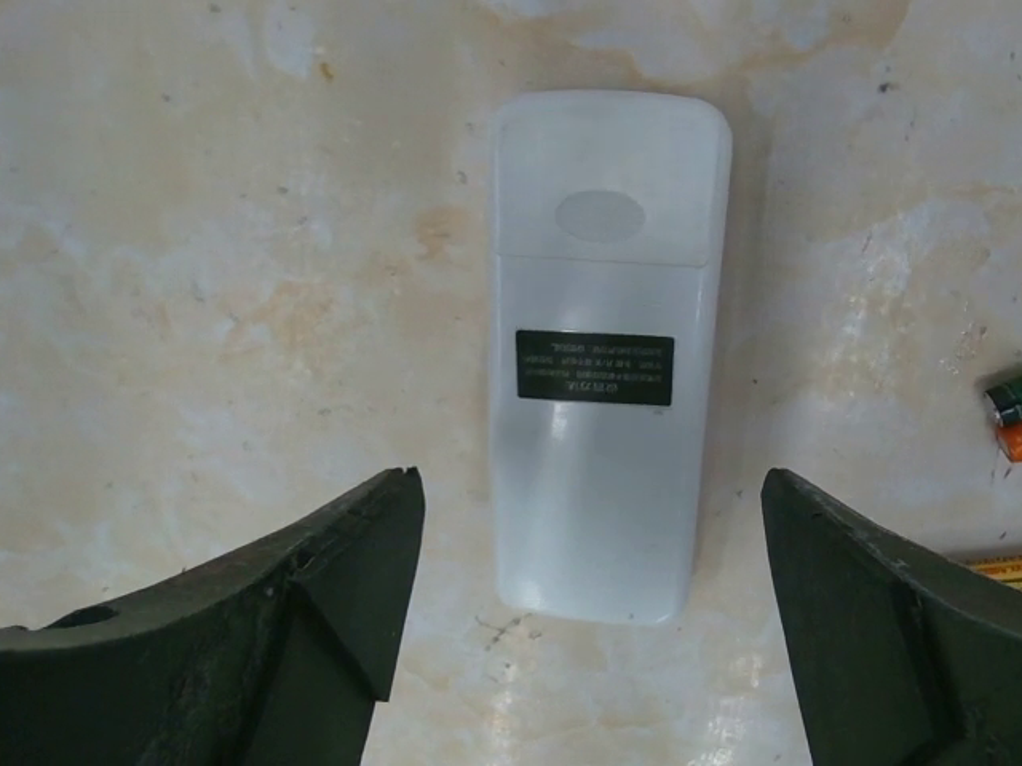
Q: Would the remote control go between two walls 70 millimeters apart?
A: Yep
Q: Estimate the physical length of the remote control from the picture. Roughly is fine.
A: Probably 133 millimeters.
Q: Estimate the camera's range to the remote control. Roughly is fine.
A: I'd estimate 152 millimeters.
